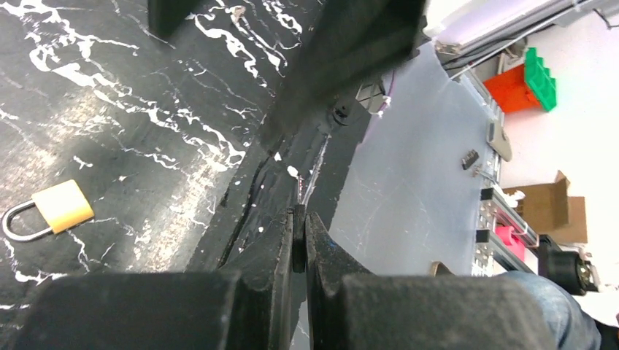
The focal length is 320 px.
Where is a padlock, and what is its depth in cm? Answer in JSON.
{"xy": [60, 203], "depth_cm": 25.8}
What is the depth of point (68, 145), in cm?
27.9
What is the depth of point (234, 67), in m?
0.398
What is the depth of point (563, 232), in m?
1.743
